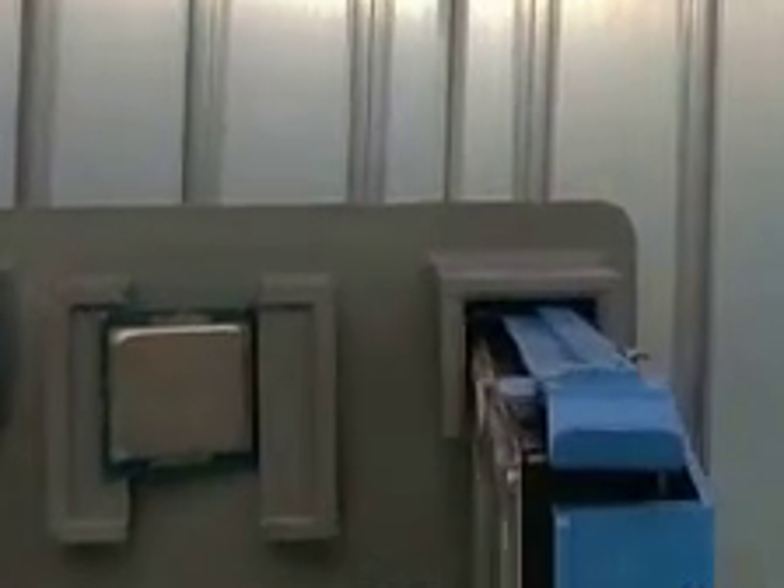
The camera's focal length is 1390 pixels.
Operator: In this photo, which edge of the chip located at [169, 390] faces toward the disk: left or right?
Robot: Right
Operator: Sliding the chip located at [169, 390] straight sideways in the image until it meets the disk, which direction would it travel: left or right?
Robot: Right
